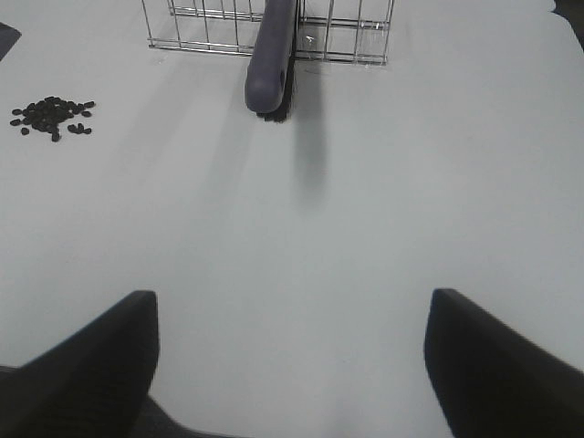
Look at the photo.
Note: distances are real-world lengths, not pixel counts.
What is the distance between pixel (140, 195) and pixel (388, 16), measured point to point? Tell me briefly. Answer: Straight line: 413 mm.
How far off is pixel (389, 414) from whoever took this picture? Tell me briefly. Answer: 315 mm from the camera.
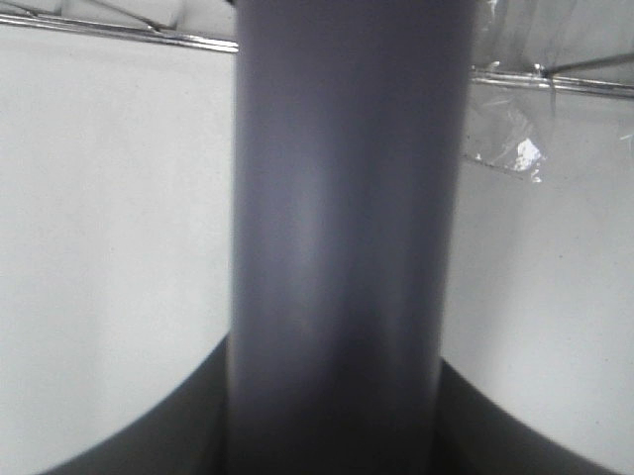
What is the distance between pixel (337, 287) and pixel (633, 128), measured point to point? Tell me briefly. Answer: Straight line: 131 mm.
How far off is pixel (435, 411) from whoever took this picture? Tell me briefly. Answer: 76 mm from the camera.
